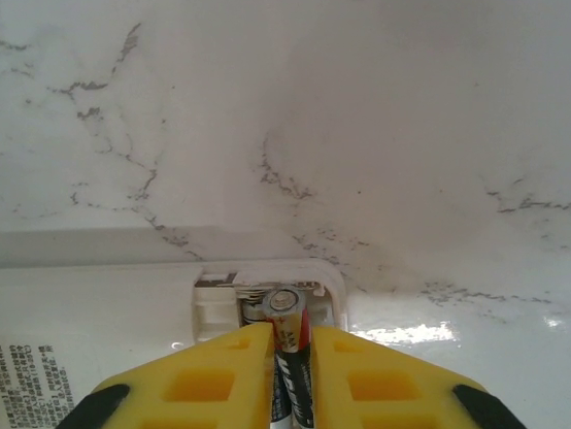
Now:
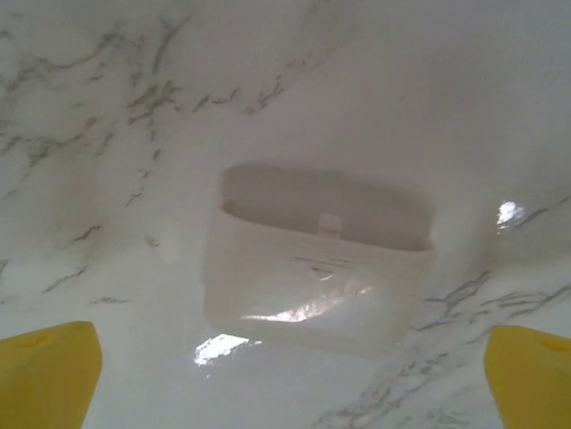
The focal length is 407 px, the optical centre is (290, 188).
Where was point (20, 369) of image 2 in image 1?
on the gripper
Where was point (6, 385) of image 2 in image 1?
on the gripper
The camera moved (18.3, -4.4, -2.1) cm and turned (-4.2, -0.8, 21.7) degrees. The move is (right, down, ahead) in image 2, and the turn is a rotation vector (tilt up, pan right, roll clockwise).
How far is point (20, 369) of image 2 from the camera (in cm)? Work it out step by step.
Match in image 1: it moves with the camera, so can't triangulate
Depth by eye ≈ 6.8 cm
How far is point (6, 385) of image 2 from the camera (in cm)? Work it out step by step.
Match in image 1: it moves with the camera, so can't triangulate
Depth by eye ≈ 6.5 cm
